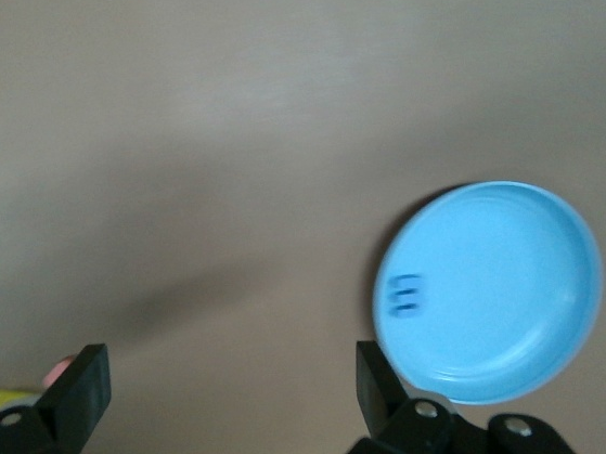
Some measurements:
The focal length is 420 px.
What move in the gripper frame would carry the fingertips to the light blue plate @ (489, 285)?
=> It's 217 mm right, 45 mm down and 204 mm forward in the gripper's frame.
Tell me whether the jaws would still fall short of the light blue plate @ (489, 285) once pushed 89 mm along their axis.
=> Yes.
